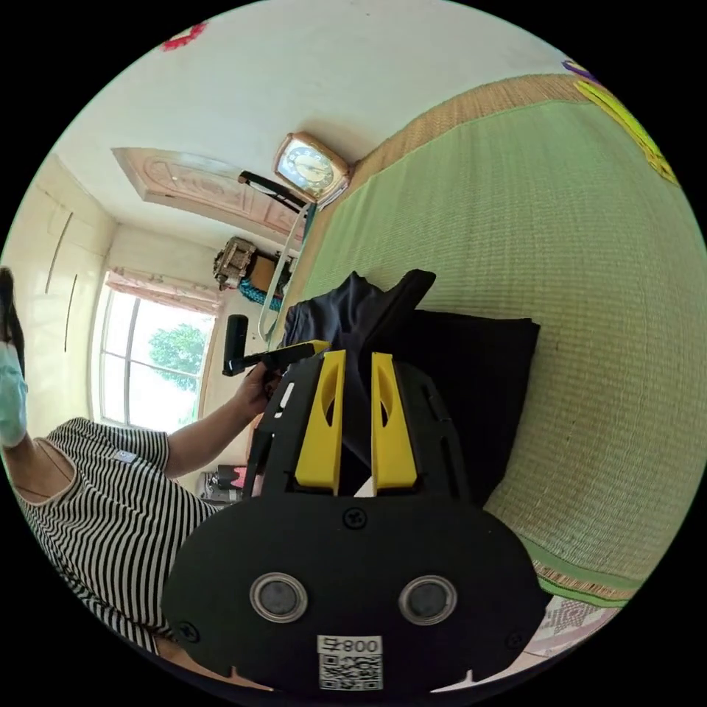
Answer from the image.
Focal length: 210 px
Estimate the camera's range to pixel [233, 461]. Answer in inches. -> Approx. 127.2in
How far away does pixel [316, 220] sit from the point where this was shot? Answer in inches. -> Approx. 42.2in
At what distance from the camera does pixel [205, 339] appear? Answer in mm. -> Approx. 2893mm
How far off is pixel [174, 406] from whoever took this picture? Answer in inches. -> Approx. 109.1in
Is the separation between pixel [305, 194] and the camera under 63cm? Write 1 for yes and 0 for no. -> 0
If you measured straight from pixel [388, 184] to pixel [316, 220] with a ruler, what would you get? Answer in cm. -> Approx. 72.1cm
